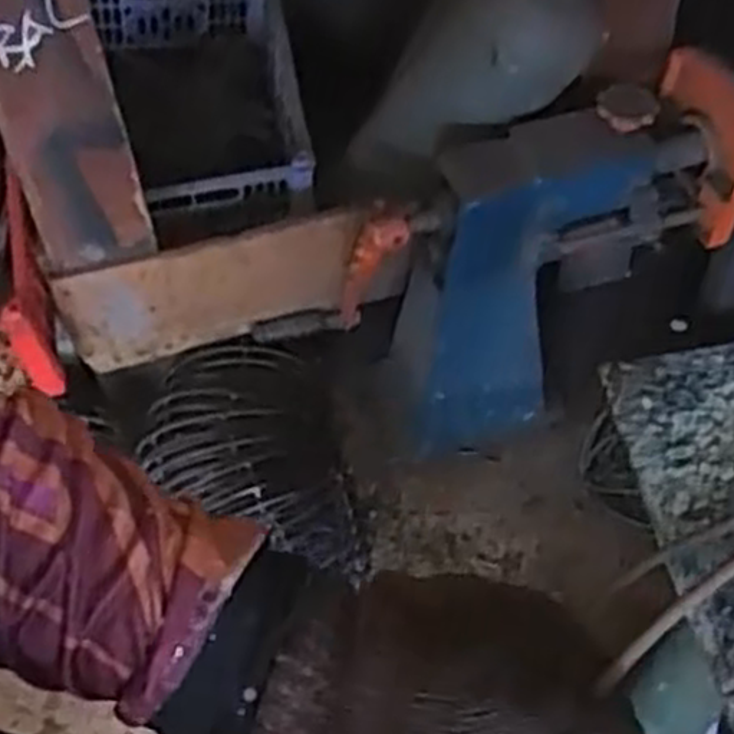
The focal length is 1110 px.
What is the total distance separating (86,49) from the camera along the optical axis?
110.4 cm

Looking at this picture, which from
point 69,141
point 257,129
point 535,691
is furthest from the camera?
point 257,129

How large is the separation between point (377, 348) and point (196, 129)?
18.24 inches

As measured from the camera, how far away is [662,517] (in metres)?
0.42

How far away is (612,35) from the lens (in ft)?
4.26

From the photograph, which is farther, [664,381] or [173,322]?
[173,322]

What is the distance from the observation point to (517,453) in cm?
143.4

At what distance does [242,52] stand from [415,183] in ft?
1.62

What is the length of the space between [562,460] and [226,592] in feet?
3.58

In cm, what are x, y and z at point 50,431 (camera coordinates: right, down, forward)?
(-10.1, 2.1, 35.9)

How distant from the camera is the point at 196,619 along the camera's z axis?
34.3 cm

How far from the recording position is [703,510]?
16.67 inches

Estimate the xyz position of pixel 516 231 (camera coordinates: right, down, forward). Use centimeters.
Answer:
(16.5, -14.9, 122.3)

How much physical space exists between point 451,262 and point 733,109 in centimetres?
35.4

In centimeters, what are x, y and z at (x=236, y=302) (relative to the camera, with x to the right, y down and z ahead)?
(-16.6, -8.2, 142.5)

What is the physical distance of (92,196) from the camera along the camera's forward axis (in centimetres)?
126.6

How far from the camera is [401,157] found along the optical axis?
1377 millimetres

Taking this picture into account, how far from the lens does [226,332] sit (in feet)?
4.81

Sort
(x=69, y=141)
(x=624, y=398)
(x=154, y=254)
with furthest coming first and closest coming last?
(x=154, y=254), (x=69, y=141), (x=624, y=398)

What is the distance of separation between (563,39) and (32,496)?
3.233ft

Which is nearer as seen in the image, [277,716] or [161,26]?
[277,716]

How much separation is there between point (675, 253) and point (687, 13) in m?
0.33

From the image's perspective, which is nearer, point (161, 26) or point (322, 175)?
point (322, 175)
